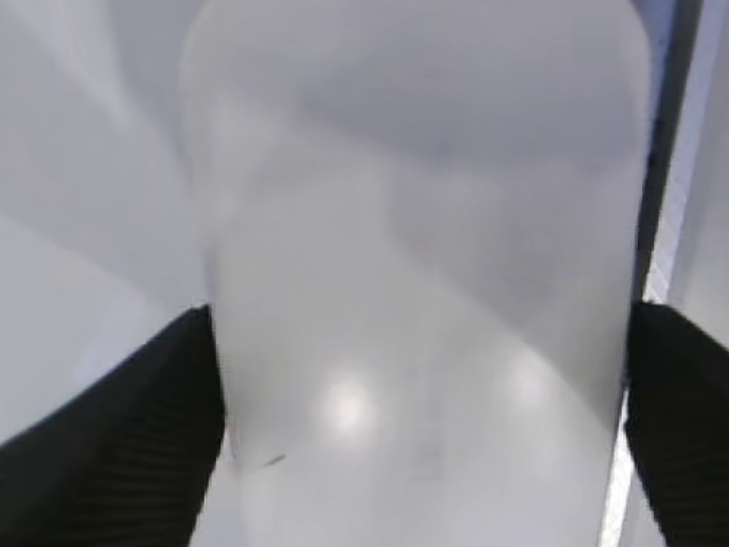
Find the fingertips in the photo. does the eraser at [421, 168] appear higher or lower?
Higher.
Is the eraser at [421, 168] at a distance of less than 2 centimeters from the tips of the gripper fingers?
No.
